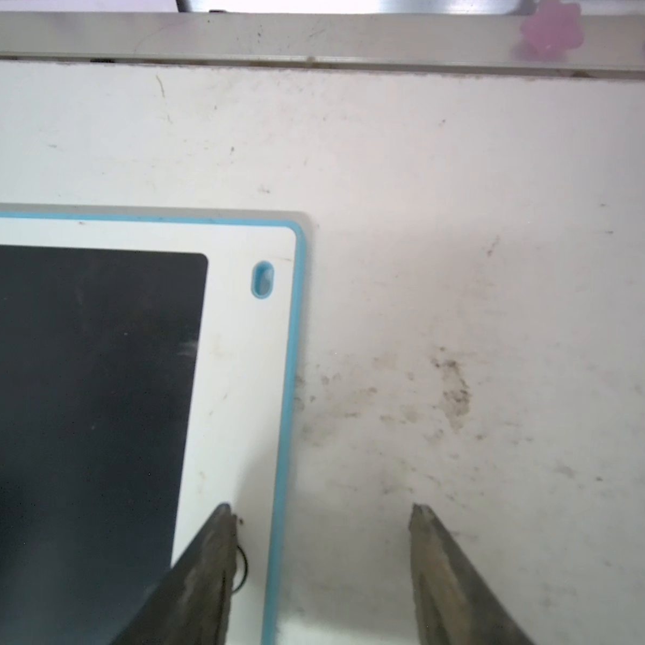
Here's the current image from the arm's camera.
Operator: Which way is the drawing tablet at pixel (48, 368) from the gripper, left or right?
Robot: Left!
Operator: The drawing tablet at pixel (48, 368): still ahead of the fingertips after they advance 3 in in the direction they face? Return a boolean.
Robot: False
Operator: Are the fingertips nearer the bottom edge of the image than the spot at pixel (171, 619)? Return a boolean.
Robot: False
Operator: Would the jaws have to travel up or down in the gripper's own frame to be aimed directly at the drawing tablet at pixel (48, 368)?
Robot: Up
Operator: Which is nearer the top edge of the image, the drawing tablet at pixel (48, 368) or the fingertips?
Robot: The drawing tablet at pixel (48, 368)
